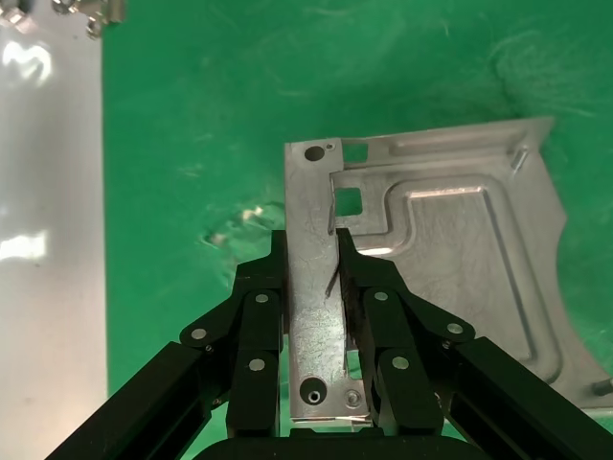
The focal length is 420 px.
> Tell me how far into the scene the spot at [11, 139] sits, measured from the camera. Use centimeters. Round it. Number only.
49
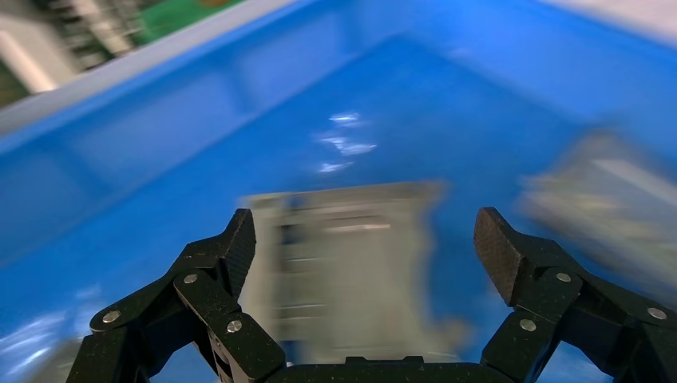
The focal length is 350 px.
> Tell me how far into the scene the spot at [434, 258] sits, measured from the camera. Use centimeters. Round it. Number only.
22
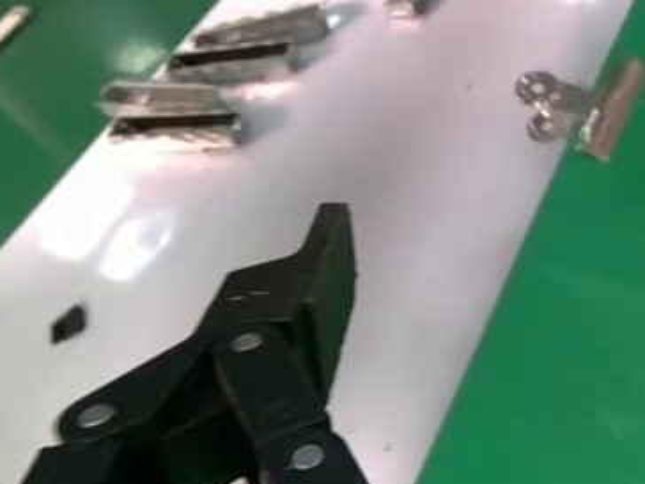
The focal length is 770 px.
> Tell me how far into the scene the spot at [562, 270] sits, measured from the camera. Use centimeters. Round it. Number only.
35
